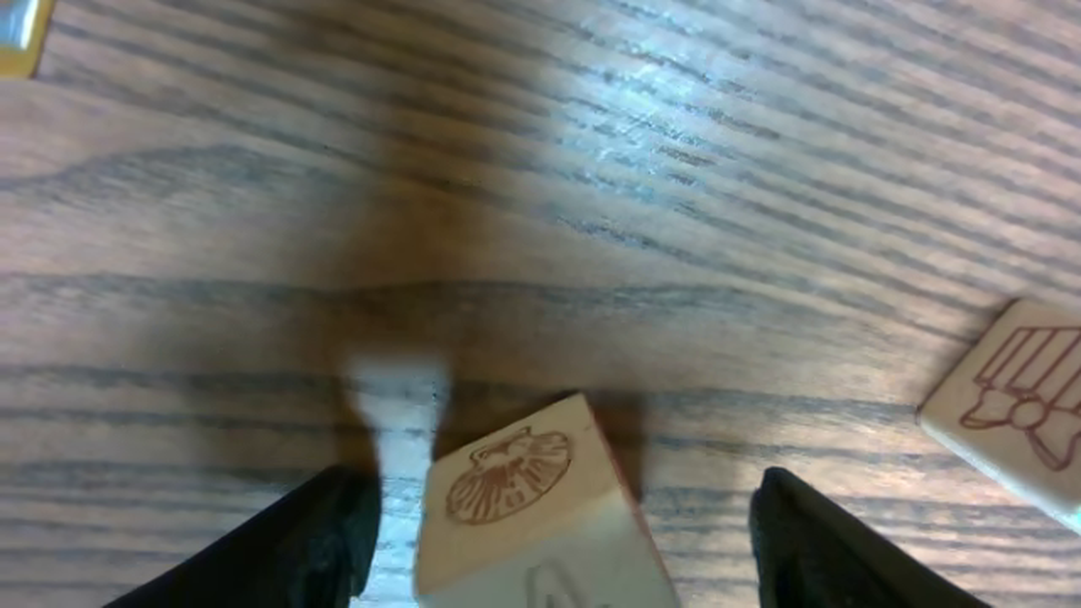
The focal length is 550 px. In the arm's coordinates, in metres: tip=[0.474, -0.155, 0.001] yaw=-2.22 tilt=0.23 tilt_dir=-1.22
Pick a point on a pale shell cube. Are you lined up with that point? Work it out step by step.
Pale shell cube: pixel (526, 490)
Going straight down, the gripper lands at: (536, 498)
Error right in the image ~ -0.003 m
Error up in the image ~ 0.010 m
Image right, in the arm's axes = (cos(yaw), sin(yaw)) = (cos(-2.22), sin(-2.22)) = (-0.605, -0.797)
Image up, in the arm's axes = (-sin(yaw), cos(yaw)) = (0.797, -0.605)
Move = error right * image right + error up * image up = -0.003 * (-0.605, -0.797) + 0.010 * (0.797, -0.605) = (0.010, -0.004) m
New position = tip + move = (0.474, -0.155) + (0.010, -0.004) = (0.484, -0.159) m
Length of the move = sqrt(0.010**2 + (-0.004)**2) = 0.011 m
Lined up (within 0.02 m)? 0.011 < 0.02, so yes
